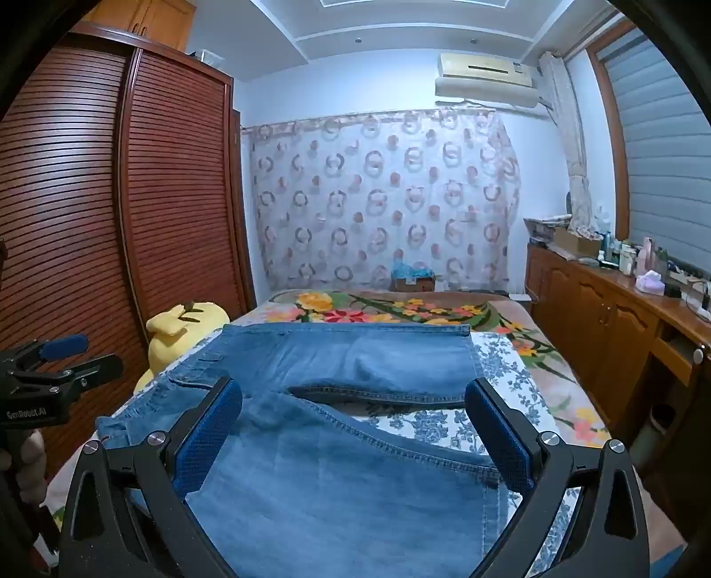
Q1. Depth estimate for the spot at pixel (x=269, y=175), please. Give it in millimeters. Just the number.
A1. 2119

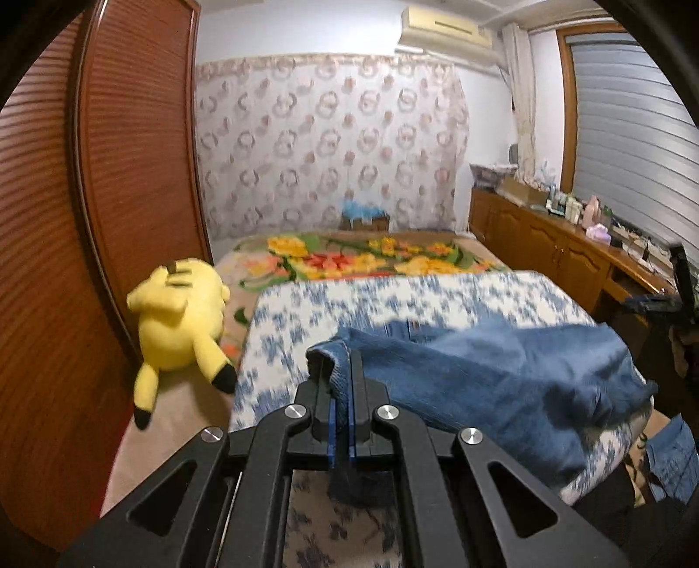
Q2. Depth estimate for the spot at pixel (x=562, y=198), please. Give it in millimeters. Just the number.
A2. 1346

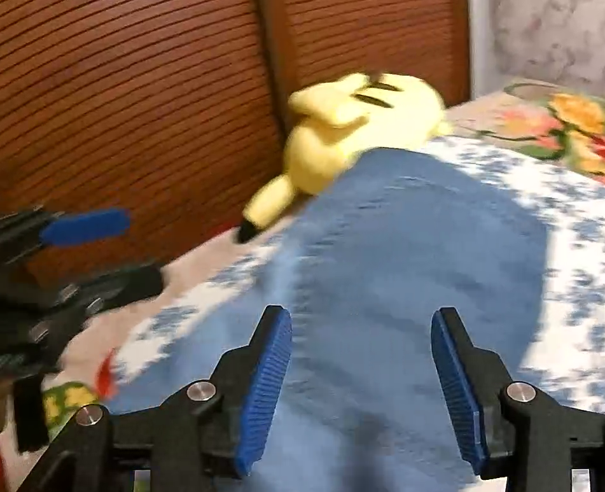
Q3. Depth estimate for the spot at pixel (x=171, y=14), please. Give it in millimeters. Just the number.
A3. 625

